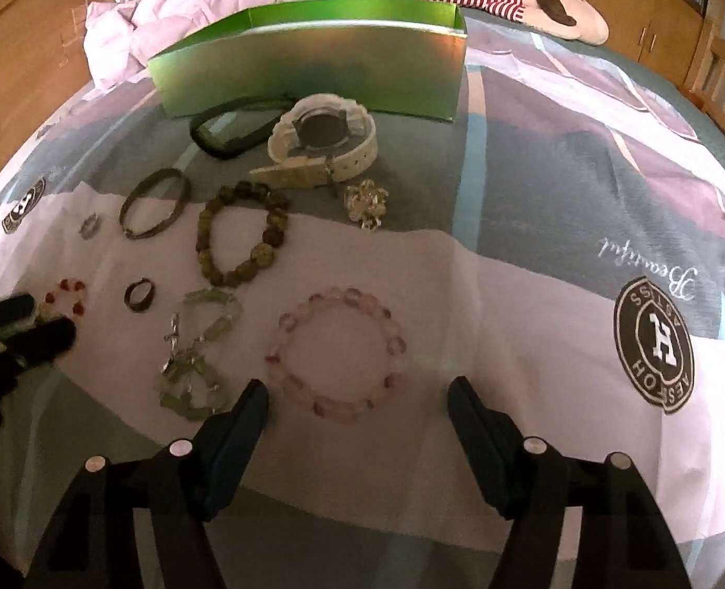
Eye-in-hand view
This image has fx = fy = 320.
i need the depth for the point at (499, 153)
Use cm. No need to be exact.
19 cm
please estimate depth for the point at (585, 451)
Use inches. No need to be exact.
4 in
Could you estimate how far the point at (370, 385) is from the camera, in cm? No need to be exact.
12 cm
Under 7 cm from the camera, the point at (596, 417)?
No
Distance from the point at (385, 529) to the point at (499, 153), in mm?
224 mm
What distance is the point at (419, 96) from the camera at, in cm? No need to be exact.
20 cm
